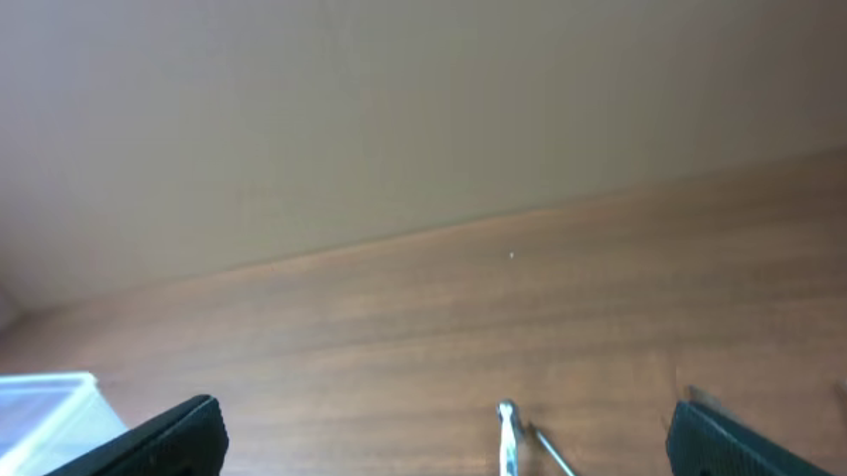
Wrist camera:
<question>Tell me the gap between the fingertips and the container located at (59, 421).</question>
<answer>43.1 cm</answer>
